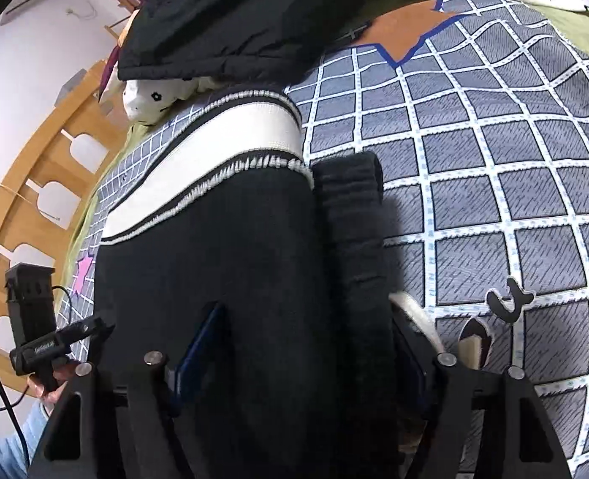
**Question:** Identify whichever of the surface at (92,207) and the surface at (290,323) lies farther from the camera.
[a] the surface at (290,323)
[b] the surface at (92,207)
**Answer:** b

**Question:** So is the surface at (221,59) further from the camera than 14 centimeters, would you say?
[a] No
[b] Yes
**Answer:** b

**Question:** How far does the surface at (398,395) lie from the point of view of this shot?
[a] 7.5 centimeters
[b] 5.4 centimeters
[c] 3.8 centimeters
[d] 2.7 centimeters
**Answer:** a

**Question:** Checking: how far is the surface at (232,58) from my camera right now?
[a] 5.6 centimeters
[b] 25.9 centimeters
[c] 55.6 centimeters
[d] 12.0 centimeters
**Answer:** b

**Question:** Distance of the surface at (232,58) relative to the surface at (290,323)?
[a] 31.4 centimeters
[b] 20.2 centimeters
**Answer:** a

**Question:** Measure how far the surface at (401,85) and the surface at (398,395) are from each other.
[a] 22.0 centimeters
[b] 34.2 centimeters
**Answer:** a

